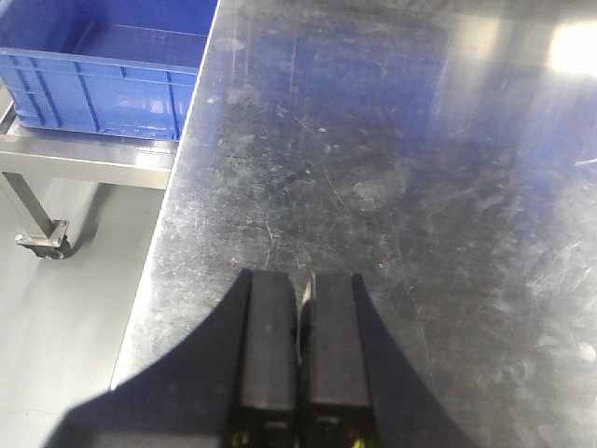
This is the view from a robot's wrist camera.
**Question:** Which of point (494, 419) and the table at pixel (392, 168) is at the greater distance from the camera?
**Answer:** table at pixel (392, 168)

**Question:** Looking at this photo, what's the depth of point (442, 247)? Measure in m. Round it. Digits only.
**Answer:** 0.28

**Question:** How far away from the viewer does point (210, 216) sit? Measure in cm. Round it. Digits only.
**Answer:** 28

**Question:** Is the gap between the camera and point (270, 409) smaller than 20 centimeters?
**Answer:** yes

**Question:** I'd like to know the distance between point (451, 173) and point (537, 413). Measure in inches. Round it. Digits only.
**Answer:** 6

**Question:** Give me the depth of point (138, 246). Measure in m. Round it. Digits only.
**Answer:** 1.19

